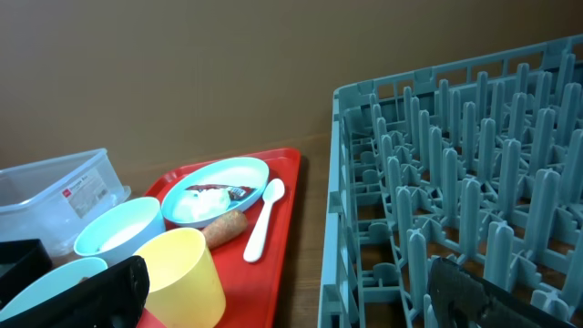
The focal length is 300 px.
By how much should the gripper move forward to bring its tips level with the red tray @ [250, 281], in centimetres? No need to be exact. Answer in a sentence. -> The approach depth from the fingertips to the red tray @ [250, 281] is about 17 centimetres.
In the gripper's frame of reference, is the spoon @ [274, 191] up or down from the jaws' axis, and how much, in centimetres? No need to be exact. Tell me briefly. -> Move the gripper 15 centimetres down.
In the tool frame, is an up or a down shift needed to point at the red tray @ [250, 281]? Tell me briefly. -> Move down.
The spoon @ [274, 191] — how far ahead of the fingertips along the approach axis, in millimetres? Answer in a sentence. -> The approach-axis offset between the TCP and the spoon @ [274, 191] is 317 millimetres.
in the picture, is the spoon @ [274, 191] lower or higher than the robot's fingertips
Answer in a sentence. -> In the picture, the spoon @ [274, 191] appears higher than the robot's fingertips.
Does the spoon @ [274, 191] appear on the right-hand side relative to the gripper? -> no
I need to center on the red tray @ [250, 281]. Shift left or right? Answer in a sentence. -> To grasp the red tray @ [250, 281], the jaws have to slide left.
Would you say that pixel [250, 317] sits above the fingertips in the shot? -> No.
